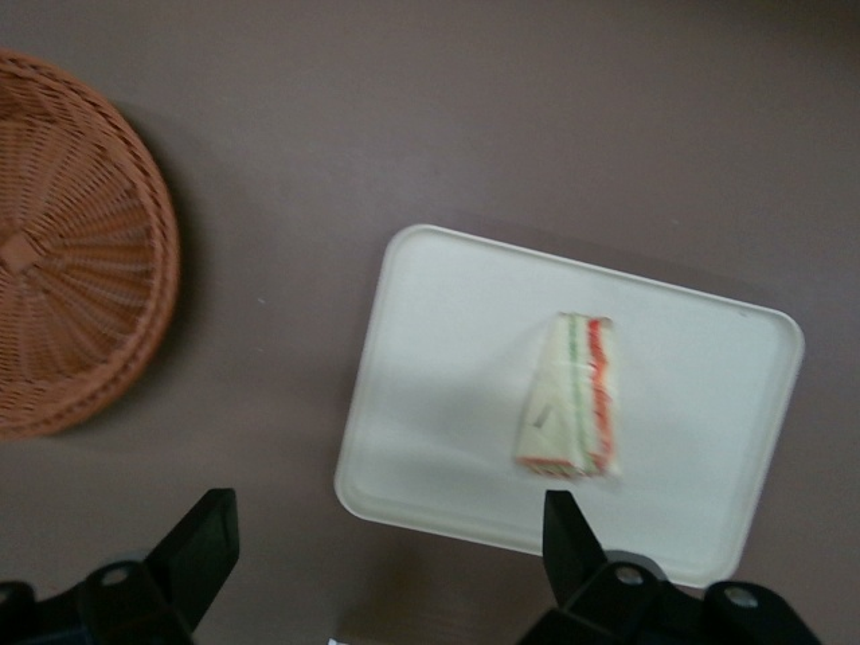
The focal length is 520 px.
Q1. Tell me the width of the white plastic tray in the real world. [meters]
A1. approximately 0.265 m

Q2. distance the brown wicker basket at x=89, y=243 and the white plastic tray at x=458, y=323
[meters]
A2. approximately 0.315 m

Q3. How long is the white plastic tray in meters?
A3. approximately 0.380 m

